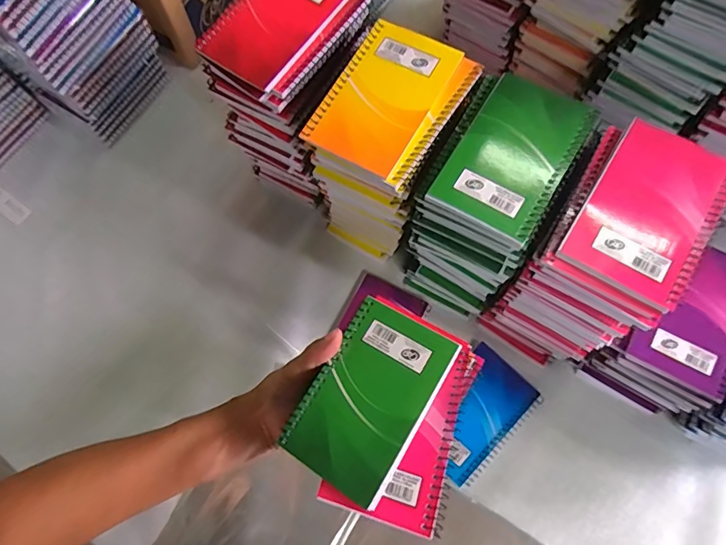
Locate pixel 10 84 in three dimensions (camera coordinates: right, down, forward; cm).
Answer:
(-43.1, -23.0, 54.6)

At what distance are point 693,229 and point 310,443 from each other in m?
0.313

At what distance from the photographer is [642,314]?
344 mm

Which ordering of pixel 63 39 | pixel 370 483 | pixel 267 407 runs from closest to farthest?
pixel 370 483, pixel 267 407, pixel 63 39

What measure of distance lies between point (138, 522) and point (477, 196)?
0.456 meters

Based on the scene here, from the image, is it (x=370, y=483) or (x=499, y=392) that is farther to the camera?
(x=499, y=392)

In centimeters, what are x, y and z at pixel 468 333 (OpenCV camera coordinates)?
(11.8, 6.9, 54.2)

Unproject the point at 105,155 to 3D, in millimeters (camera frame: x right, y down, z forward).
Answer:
(-345, -156, 608)

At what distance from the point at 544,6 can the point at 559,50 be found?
0.055 metres

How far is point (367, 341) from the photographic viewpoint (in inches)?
14.08

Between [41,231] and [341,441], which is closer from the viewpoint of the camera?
[341,441]

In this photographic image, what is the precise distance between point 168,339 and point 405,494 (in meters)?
0.335

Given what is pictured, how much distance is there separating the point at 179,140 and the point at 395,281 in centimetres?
35.8

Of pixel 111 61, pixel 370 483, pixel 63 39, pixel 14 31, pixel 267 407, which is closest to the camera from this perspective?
pixel 370 483

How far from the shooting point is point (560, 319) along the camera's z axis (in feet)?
1.404

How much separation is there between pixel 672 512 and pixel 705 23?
0.451 metres

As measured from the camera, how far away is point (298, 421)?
0.341 metres

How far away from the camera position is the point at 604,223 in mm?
353

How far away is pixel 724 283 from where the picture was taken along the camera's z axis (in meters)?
0.450

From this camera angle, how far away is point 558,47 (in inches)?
20.66

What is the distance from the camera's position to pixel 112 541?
460mm

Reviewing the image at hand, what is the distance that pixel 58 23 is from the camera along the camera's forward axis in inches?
18.26
